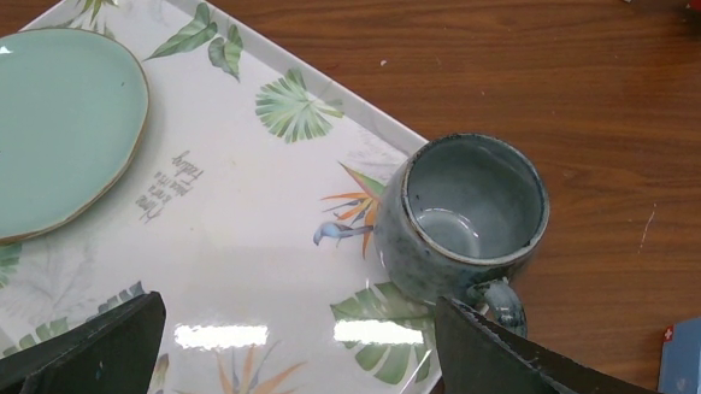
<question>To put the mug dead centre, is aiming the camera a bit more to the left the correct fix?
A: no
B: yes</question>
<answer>A</answer>
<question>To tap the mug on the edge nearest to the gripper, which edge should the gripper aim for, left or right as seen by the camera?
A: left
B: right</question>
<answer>A</answer>
